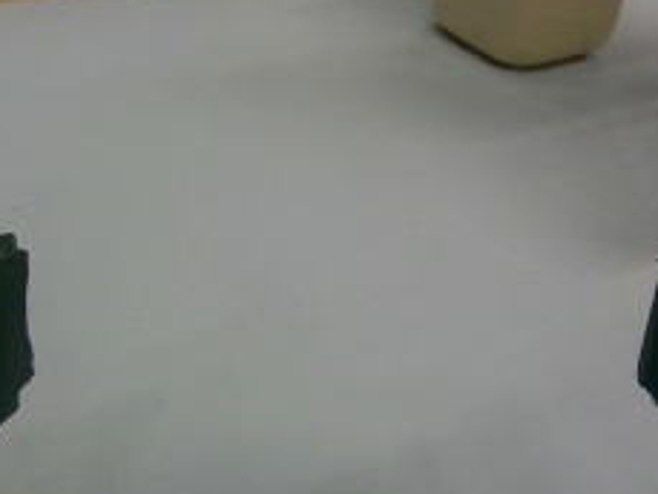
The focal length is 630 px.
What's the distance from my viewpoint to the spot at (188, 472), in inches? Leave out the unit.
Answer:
6.1
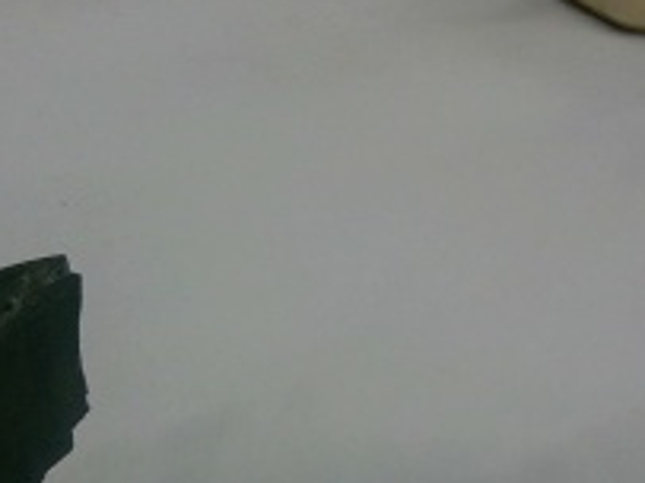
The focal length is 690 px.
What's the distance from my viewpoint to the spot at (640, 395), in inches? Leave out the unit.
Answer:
6.7
